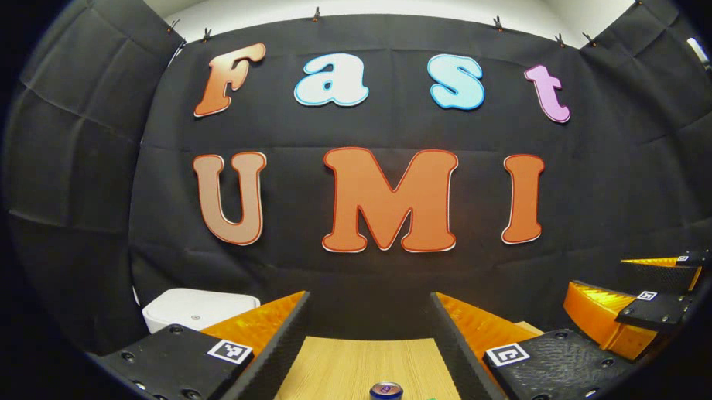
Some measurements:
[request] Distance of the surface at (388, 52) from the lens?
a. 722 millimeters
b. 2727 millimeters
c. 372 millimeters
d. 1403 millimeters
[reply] a. 722 millimeters
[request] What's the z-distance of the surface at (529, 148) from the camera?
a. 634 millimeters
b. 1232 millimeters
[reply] a. 634 millimeters
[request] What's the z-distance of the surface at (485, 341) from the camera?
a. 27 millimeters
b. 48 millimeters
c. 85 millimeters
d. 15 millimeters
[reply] c. 85 millimeters
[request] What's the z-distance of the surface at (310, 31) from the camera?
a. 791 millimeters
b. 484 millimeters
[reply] a. 791 millimeters
